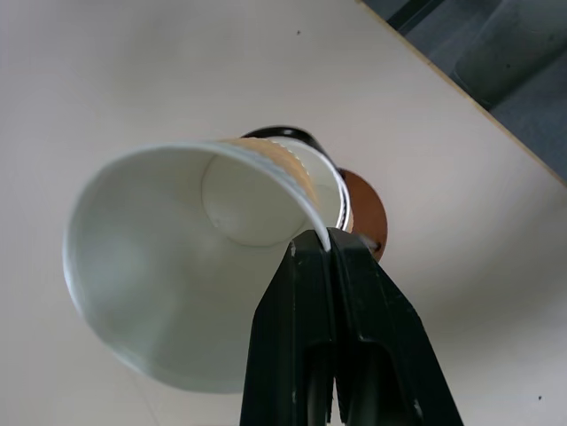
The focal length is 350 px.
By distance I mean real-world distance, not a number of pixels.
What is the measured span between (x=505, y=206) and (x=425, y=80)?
0.392 feet

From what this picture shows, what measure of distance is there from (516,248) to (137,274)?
264 millimetres

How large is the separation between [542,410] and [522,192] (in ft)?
0.506

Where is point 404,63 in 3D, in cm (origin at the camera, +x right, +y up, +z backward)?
(10.3, 12.8, -29.5)

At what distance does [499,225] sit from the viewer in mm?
261

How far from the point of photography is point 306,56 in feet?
1.050

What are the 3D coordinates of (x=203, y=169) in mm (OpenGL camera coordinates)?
(-34, 19, -148)

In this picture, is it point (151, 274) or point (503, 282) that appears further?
point (503, 282)

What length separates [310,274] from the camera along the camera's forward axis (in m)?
0.070

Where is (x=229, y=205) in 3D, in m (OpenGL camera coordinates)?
(-0.025, 0.004, -0.159)

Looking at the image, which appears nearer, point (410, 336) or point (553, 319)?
point (410, 336)

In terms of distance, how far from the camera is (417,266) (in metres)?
0.274

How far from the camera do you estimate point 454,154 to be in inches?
10.87

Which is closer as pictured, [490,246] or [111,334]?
[111,334]

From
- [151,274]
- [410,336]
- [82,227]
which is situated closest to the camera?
[410,336]

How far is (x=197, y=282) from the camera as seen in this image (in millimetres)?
134

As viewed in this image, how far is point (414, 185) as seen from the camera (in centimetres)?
28.2

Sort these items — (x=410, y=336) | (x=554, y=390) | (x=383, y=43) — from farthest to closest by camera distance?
1. (x=383, y=43)
2. (x=554, y=390)
3. (x=410, y=336)

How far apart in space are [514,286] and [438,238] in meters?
0.062

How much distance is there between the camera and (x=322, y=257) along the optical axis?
75mm

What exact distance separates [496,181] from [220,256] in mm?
225

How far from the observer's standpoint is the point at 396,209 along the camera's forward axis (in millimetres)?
284
